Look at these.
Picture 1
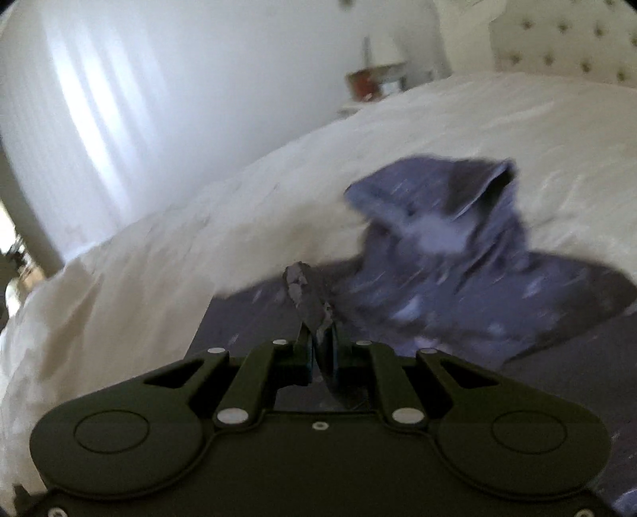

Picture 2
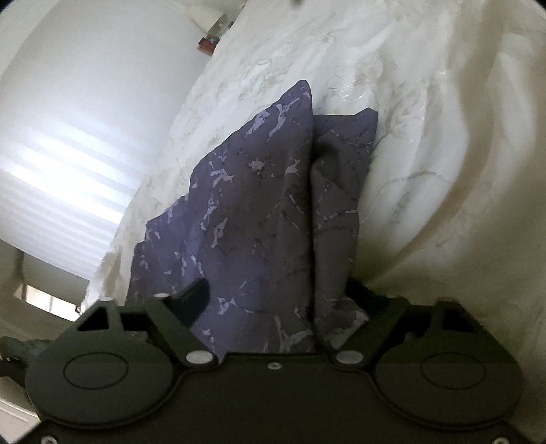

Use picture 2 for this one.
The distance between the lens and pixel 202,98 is 0.69 meters.
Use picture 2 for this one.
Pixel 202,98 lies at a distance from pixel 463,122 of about 0.75 meters.
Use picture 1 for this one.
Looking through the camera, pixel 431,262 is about 0.28 meters away.
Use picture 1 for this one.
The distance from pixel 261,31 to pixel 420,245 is 1.38 meters.
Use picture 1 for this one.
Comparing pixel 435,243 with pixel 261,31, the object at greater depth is pixel 261,31.
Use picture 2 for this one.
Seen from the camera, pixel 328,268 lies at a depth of 0.10 meters.
